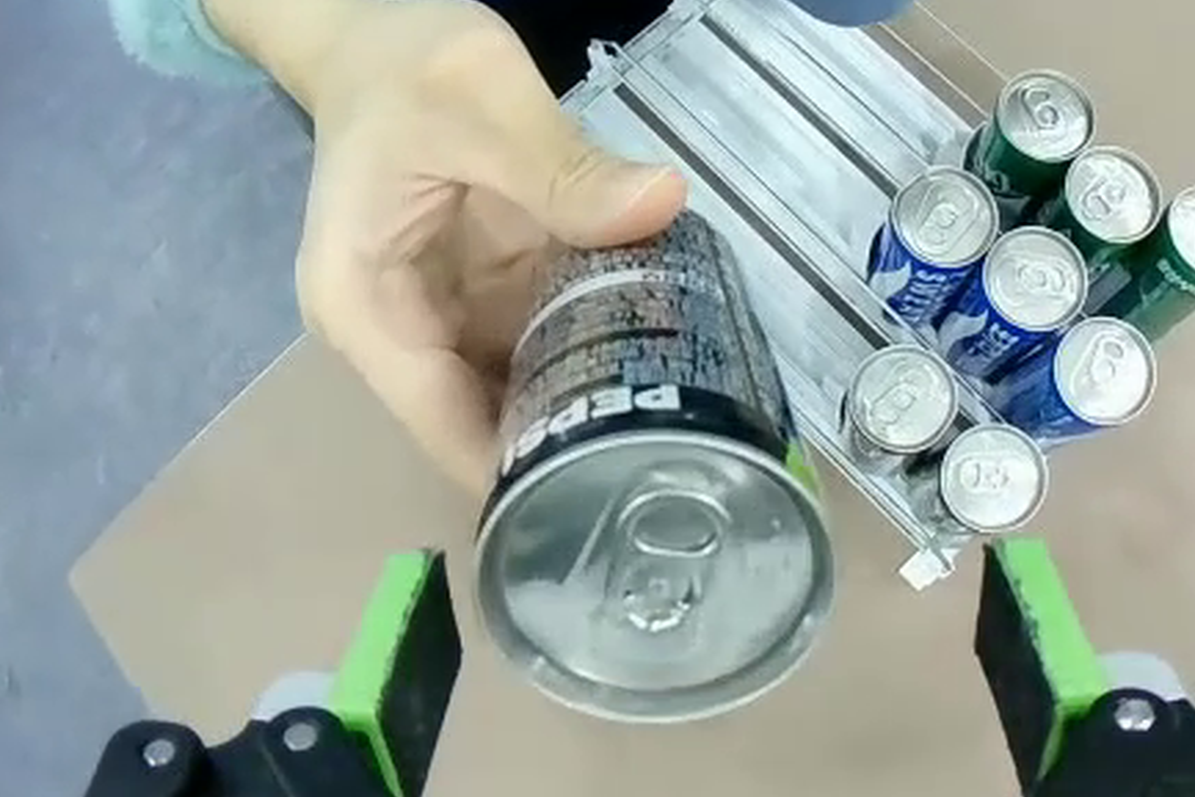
* **width of the blue Pocari Sweat can at pixel (939, 233):** 4.8 cm
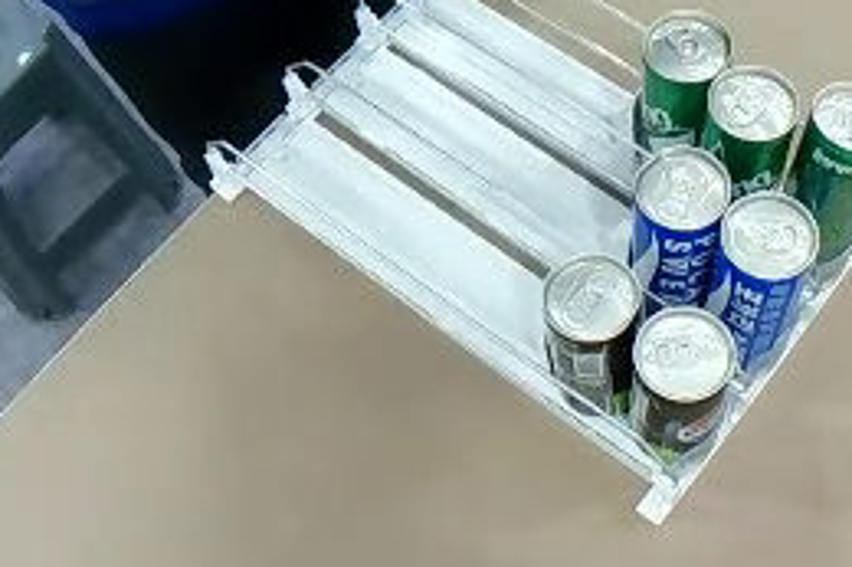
* **width of the blue can at pixel (771, 234):** 4.4 cm
